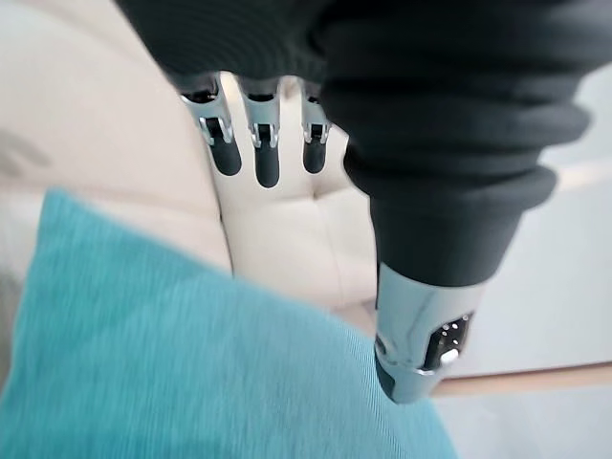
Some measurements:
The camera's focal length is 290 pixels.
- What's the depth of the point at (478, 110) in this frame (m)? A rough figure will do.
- 0.04 metres
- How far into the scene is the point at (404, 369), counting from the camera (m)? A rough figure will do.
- 0.08 metres
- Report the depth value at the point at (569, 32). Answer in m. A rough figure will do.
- 0.04 metres
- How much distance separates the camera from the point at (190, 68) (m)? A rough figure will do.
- 0.07 metres
